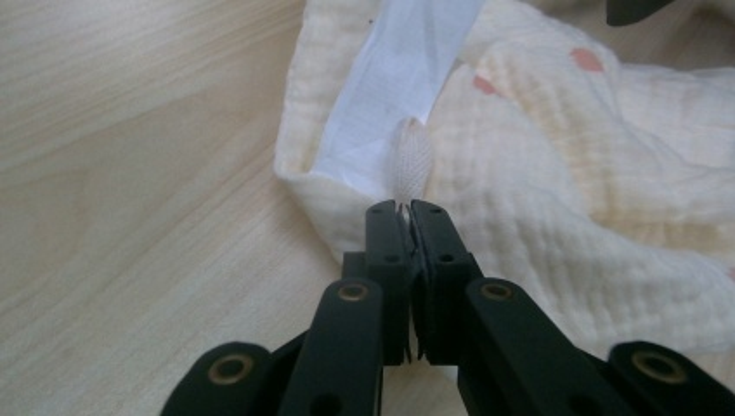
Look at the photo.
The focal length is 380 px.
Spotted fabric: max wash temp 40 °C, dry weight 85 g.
Report the depth value at point (149, 127). In inches, please. Format: JSON -> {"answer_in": 5.0}
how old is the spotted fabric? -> Can't tell its age from the photo.
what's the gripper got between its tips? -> a small whitish fabric loop
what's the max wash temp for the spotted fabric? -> Its max wash temp is 40 °C.
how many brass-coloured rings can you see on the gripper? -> four
